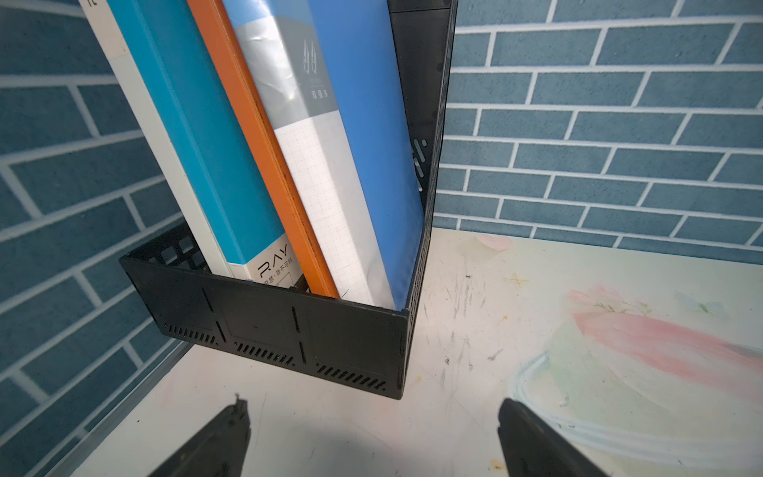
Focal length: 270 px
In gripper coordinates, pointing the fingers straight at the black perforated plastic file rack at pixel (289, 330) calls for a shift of 70 mm to the left and 64 mm down.
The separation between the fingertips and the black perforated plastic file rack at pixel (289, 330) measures 143 mm.
